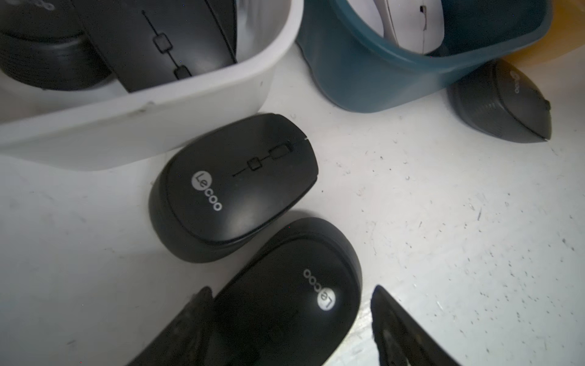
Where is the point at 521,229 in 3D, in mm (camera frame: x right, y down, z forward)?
(191, 40, 170)

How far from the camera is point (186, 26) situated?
0.320 feet

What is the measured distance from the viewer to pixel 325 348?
0.10 m

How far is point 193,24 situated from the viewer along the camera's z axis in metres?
0.10

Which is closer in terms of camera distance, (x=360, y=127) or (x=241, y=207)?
(x=241, y=207)

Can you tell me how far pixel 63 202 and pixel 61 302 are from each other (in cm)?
4.8

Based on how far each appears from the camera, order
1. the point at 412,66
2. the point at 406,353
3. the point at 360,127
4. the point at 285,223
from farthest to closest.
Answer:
1. the point at 360,127
2. the point at 285,223
3. the point at 412,66
4. the point at 406,353

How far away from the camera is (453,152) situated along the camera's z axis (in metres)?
0.17

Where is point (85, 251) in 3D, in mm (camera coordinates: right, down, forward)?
(-109, 36, 109)

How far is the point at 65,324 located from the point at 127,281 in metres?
0.03

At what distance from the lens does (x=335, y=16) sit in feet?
0.33

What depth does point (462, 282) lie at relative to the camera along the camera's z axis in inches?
5.85

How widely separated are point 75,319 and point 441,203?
23.7 cm

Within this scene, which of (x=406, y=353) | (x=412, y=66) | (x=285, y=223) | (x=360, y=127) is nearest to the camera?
(x=406, y=353)

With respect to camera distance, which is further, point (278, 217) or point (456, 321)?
point (456, 321)

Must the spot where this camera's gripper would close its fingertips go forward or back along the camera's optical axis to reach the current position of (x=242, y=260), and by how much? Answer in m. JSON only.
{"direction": "forward", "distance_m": 0.027}

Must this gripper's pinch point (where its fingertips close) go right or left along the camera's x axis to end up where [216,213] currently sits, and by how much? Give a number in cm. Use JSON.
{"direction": "left", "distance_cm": 3.6}

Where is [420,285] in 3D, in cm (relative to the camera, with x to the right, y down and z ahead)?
(8.9, 6.9, 14.2)

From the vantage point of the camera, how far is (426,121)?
176 millimetres

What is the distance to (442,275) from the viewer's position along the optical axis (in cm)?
14.7

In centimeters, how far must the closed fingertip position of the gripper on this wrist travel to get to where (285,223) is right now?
4.4

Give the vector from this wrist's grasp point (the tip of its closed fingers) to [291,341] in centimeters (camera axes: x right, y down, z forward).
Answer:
(0.0, 2.0, 0.1)

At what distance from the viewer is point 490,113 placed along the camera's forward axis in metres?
0.16

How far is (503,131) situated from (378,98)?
0.13 meters

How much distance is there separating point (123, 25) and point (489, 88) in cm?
24.1

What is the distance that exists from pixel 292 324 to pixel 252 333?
0.02m

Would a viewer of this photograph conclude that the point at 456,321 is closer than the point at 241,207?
No
